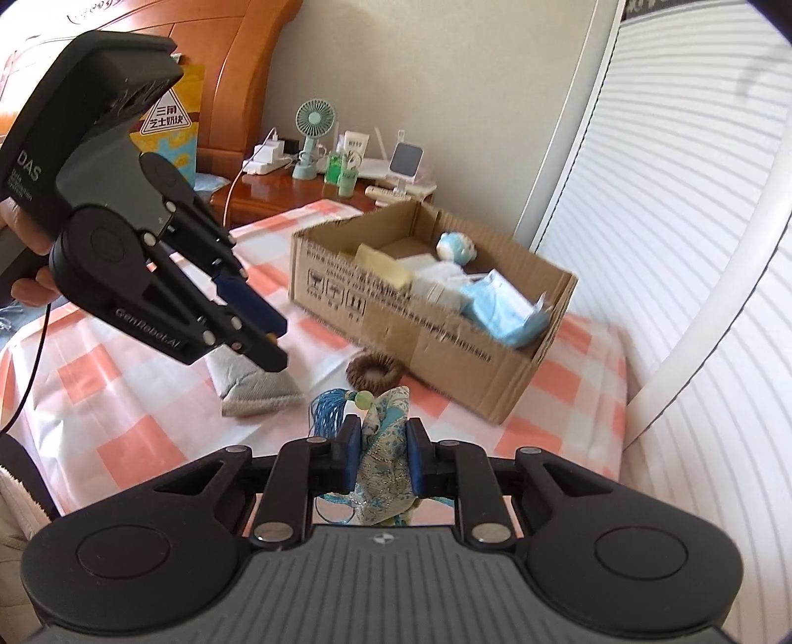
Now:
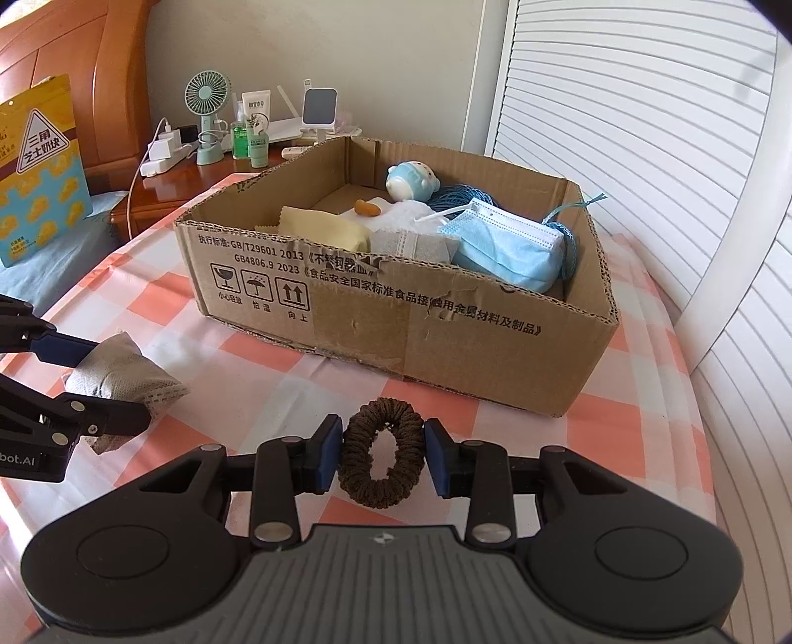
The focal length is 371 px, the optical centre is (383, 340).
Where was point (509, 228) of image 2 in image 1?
[507, 298]
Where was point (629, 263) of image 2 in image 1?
[610, 348]
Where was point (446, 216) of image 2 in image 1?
[471, 279]
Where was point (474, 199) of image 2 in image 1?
[492, 272]
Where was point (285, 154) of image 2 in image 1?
[368, 192]
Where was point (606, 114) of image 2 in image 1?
[633, 224]
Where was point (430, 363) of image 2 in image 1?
[425, 366]
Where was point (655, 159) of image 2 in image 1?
[657, 270]
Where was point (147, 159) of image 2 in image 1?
[252, 159]
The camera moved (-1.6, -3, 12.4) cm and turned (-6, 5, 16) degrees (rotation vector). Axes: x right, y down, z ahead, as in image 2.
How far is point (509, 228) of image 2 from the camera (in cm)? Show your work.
Match in image 1: (507, 298)
Lens distortion: too large to triangulate
Estimated depth: about 24.9 cm
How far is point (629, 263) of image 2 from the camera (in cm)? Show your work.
Match in image 1: (610, 348)
Lens distortion: too large to triangulate
Estimated depth: about 34.7 cm
